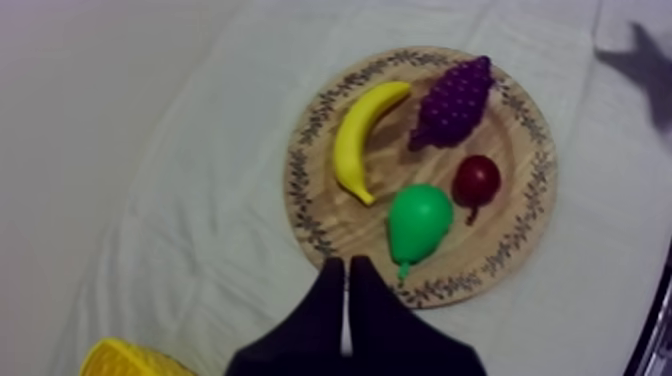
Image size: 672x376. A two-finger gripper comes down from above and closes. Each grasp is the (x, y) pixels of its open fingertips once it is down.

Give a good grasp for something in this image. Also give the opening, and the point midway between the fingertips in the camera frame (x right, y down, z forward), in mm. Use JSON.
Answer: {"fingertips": [[330, 131], [394, 128]], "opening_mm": 82, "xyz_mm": [32, -76, 475]}

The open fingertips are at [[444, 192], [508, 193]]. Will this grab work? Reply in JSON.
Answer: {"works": false, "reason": "blocked"}

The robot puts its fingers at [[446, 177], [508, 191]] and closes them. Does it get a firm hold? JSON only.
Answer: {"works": true}

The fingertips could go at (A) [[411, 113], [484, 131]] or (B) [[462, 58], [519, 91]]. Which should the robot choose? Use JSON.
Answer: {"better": "A", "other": "off_balance"}

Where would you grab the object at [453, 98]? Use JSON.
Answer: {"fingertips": [[428, 87], [491, 121]]}

